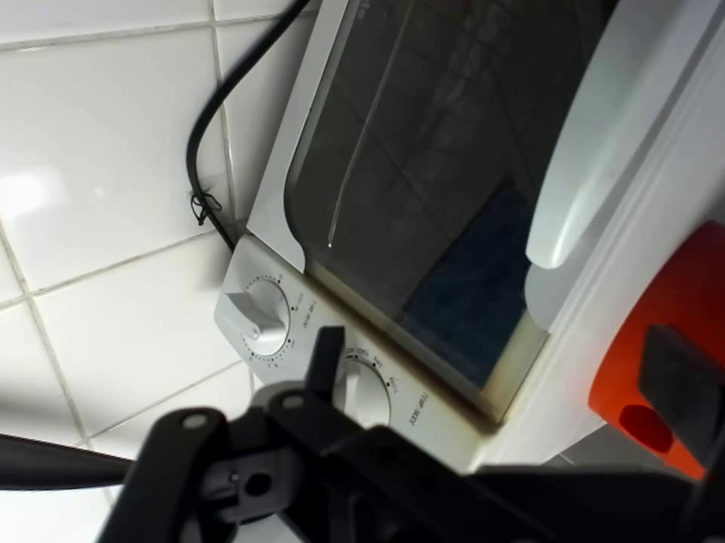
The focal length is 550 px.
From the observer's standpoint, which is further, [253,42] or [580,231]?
[253,42]

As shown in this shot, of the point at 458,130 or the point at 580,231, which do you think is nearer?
the point at 580,231

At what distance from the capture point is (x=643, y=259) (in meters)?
0.229

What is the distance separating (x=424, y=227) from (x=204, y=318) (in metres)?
0.177

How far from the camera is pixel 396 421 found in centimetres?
24.2

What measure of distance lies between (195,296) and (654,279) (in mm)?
257

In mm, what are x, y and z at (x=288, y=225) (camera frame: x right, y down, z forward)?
(-39, -24, 295)

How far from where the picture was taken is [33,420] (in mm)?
316

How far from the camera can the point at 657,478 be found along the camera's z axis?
0.092 metres

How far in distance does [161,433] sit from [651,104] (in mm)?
166

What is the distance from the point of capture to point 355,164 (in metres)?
0.275

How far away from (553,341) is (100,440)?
0.953 ft

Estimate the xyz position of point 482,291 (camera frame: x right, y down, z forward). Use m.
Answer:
(0.050, 0.008, 0.230)

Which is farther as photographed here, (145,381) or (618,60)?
(145,381)

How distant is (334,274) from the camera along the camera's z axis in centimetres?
28.0

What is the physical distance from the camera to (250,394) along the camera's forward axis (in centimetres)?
43.1

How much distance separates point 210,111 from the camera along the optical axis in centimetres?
28.8

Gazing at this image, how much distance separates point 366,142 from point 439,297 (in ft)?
0.283

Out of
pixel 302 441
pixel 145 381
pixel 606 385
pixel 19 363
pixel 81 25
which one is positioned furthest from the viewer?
pixel 145 381

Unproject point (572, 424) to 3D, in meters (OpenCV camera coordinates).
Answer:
(0.112, 0.082, 0.290)

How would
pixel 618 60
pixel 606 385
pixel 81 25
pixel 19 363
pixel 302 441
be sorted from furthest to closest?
pixel 19 363 > pixel 606 385 > pixel 81 25 > pixel 618 60 > pixel 302 441

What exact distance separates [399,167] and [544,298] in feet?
0.316

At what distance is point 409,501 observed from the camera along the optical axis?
0.081m
